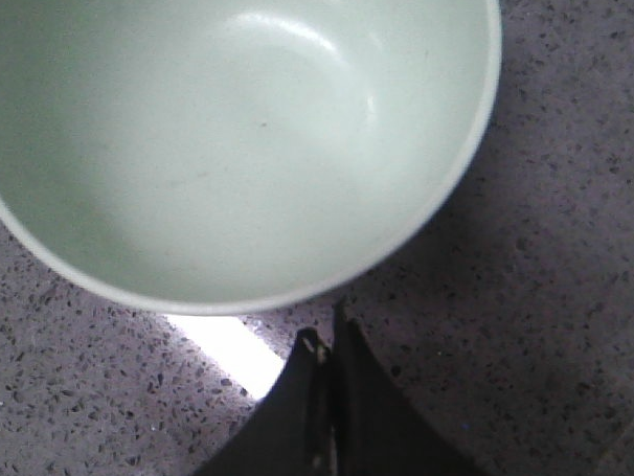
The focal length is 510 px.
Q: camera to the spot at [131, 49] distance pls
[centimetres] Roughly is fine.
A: 16
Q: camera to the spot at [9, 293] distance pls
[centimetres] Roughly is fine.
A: 18
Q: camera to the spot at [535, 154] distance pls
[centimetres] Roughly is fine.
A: 17
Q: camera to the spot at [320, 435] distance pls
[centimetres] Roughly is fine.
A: 8
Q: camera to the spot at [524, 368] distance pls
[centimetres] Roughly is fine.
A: 16
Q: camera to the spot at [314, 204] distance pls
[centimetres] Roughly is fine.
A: 16
